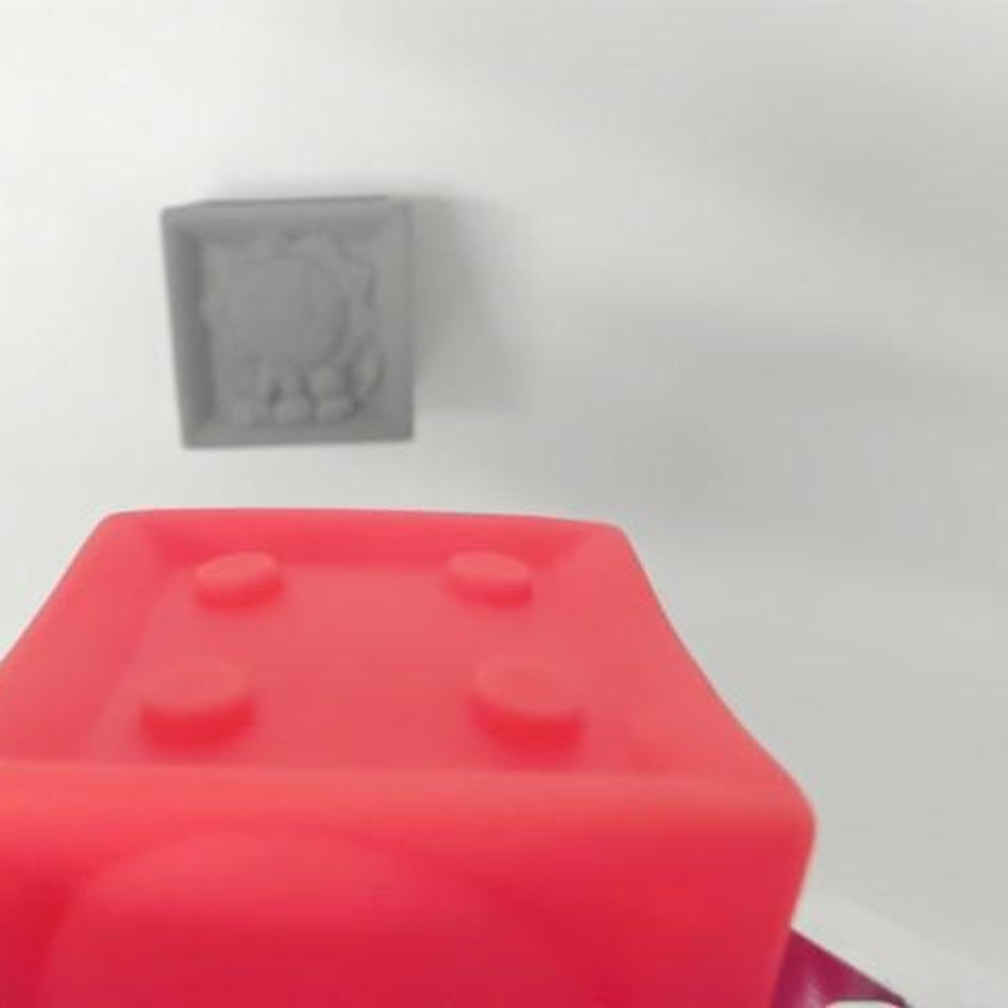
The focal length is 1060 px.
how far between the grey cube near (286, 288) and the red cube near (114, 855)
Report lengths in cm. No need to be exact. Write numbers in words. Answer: Nineteen centimetres
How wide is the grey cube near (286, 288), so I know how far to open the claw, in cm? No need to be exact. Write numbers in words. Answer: Five centimetres
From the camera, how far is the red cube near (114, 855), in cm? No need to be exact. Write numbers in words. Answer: Seven centimetres
